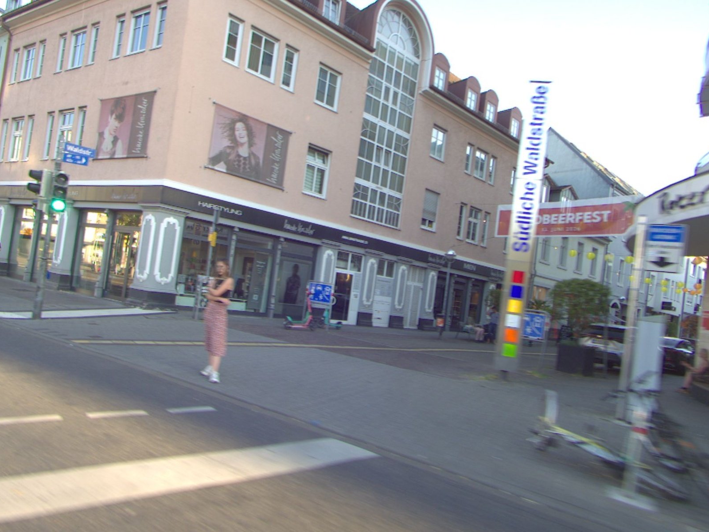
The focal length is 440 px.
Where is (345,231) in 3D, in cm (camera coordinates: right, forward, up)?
(-38, 1825, 140)

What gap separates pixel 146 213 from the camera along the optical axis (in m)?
13.6

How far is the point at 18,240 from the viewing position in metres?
18.5

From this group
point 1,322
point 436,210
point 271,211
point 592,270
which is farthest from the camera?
point 592,270

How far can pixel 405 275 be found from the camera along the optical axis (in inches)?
817

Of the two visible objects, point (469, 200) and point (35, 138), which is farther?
point (469, 200)

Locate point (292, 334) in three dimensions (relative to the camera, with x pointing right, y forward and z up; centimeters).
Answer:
(-181, 1251, -191)

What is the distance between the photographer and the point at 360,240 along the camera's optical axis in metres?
18.8

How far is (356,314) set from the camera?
19.1 metres

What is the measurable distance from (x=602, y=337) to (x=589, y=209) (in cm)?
602

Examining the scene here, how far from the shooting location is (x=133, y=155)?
46.8 ft

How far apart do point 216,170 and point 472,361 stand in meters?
9.97

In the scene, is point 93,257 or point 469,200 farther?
point 469,200

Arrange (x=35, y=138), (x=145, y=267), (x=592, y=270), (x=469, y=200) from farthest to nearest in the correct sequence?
(x=592, y=270) → (x=469, y=200) → (x=35, y=138) → (x=145, y=267)

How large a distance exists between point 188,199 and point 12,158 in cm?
1179

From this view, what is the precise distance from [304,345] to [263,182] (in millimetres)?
7362

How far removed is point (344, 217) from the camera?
1827 centimetres

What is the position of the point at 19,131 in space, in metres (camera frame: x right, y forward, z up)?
(-14.56, 18.49, 5.62)

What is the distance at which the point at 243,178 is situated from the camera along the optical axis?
49.9ft

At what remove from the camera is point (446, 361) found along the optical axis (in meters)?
11.6

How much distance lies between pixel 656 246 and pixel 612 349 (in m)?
8.13

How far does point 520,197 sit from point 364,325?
10.7 metres

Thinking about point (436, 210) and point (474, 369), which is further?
point (436, 210)
